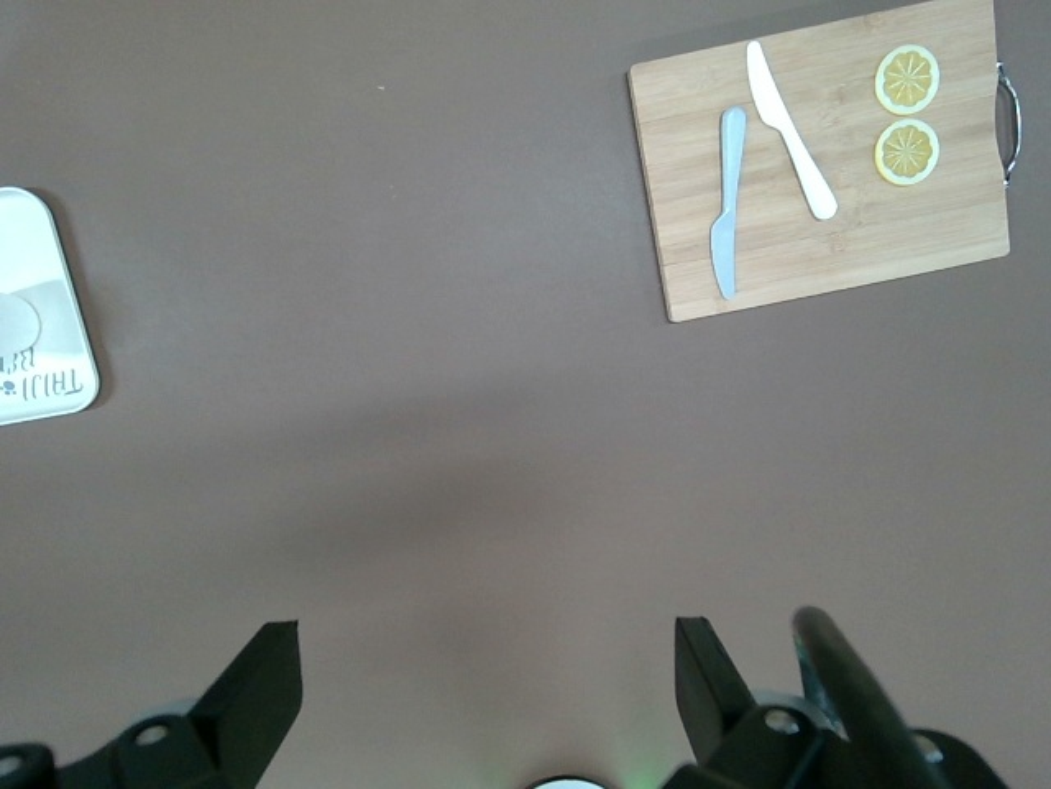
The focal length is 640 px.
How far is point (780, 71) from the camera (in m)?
0.57
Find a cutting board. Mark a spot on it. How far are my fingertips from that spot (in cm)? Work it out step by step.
Where the fingertips would meet: pixel (487, 628), depth ≈ 16.4 cm
Cutting board: pixel (889, 230), depth ≈ 59.8 cm
Ahead = object depth − fingertip depth = 59.8 − 16.4 = 43.4 cm
Right of the fingertips ≈ 35.2 cm
Down from the fingertips ≈ -21.7 cm
Straight-line distance = √(ahead² + right² + down²) = √(43.4² + 35.2² + (-21.7)²) = 59.9 cm
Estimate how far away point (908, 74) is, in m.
0.57
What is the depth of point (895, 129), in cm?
58.3
